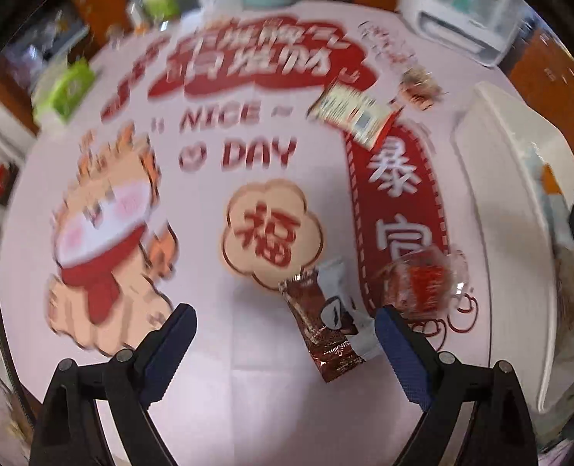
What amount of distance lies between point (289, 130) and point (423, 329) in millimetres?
215

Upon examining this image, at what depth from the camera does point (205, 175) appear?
0.203m

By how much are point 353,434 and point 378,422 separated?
0.023 meters

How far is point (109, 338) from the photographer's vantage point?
157mm

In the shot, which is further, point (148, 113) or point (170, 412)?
point (148, 113)

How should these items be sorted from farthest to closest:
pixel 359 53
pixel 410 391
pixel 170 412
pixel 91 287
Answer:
pixel 359 53 → pixel 91 287 → pixel 170 412 → pixel 410 391

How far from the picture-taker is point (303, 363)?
154 millimetres

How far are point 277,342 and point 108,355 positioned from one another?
0.535 feet

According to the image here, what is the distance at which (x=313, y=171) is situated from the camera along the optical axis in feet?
0.662

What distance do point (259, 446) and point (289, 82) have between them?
1.206ft

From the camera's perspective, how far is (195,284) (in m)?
0.173

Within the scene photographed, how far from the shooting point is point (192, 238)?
185 millimetres

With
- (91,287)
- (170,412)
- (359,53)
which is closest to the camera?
(170,412)

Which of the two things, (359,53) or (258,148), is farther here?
(359,53)

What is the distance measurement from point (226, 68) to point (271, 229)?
0.799 ft

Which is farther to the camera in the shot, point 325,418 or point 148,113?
point 148,113

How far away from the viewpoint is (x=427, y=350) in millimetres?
70

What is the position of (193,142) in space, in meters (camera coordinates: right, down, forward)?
(-0.094, -0.093, 0.216)

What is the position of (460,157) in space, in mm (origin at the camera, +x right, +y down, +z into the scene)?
(199, -89, 209)

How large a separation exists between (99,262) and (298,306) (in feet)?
0.639

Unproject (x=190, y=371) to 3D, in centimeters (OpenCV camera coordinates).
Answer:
(-7.6, 10.8, 15.2)

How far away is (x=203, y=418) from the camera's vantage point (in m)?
0.139

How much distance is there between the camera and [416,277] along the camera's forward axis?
141mm
